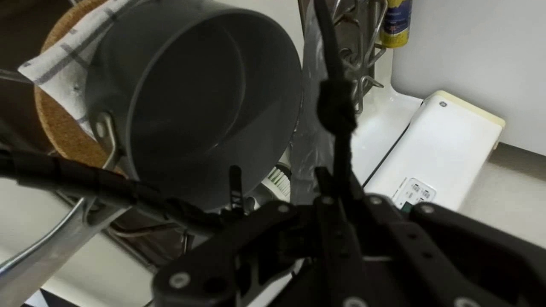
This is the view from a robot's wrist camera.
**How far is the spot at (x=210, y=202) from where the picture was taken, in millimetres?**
The depth is 291 millimetres.

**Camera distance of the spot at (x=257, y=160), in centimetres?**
31.7 centimetres from the camera.

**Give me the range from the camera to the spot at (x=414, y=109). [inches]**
It's roughly 30.5 inches from the lens.

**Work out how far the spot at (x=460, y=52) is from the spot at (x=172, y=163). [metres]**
Somewhere around 0.636 metres.

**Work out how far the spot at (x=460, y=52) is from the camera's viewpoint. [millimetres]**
The camera is 656 millimetres from the spot at (x=460, y=52).

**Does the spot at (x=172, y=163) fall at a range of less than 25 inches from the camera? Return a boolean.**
true

